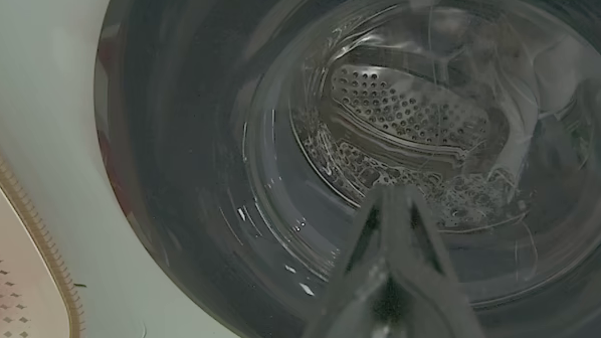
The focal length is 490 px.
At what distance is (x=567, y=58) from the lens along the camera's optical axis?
0.305m

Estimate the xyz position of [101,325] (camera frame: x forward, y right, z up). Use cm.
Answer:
(57.5, -21.6, -17.3)

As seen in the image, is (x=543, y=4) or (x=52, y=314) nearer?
(x=543, y=4)

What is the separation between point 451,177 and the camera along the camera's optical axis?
0.412 meters

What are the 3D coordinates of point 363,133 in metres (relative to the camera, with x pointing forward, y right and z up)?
(0.412, 0.054, 0.030)

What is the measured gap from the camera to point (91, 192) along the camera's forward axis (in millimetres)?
461

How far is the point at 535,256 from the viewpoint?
405 millimetres

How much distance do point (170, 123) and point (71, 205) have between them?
0.549ft

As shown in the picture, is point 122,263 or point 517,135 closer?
point 517,135

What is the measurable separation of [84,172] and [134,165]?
0.088m

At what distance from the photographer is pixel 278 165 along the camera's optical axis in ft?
1.369

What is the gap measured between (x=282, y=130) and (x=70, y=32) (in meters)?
0.164

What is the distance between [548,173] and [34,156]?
429 mm

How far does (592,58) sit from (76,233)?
46.3cm

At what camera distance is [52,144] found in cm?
44.2

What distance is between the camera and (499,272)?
0.430m

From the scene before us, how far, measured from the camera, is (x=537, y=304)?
1.355 ft

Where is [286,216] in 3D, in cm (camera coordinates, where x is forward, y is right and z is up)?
(44.4, -1.0, -4.3)

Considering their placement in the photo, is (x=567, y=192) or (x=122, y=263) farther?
(x=122, y=263)

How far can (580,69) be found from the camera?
0.304 m

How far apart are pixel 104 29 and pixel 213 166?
0.119 meters
